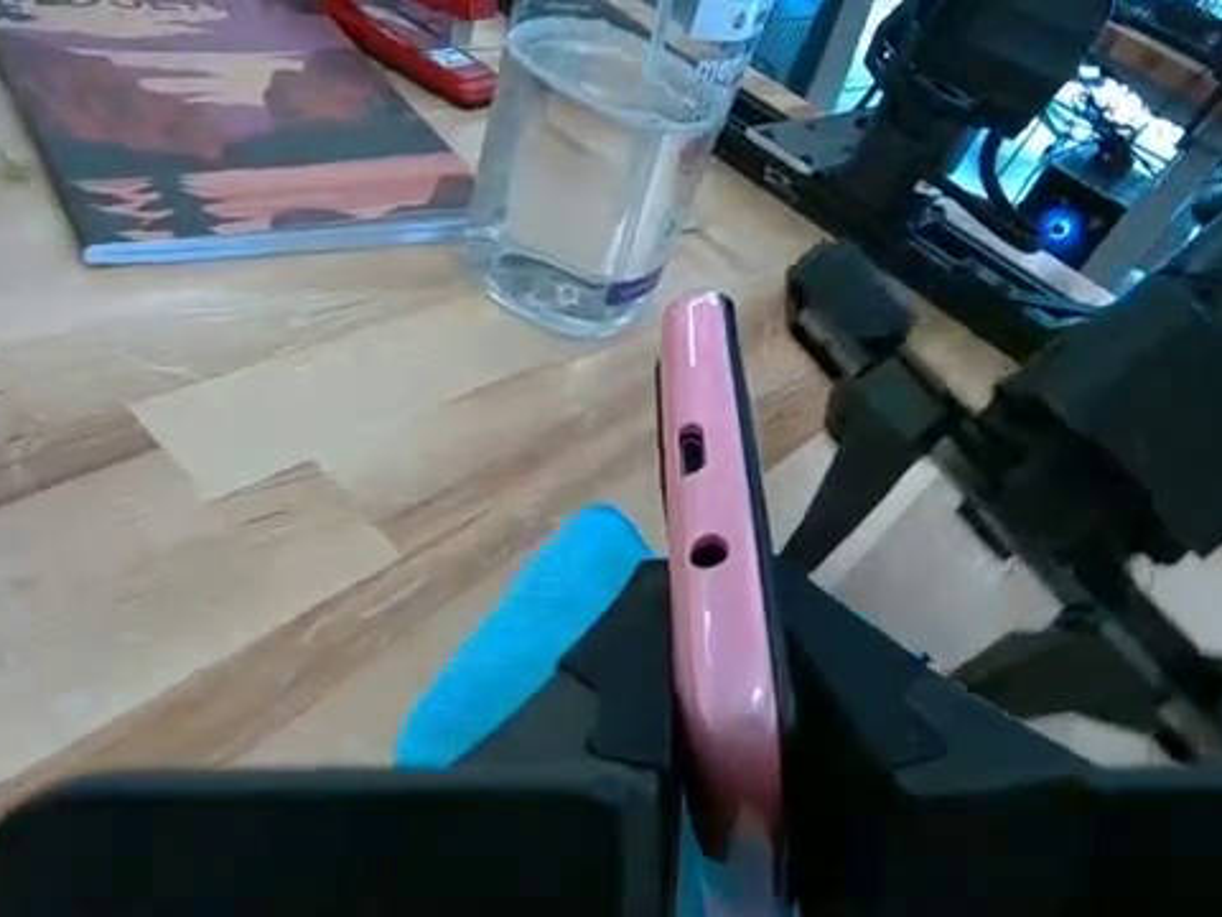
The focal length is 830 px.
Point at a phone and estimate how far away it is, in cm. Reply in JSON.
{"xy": [729, 671], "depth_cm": 7.6}
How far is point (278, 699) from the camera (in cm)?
18.9
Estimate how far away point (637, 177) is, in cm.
30.1
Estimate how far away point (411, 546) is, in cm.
22.8
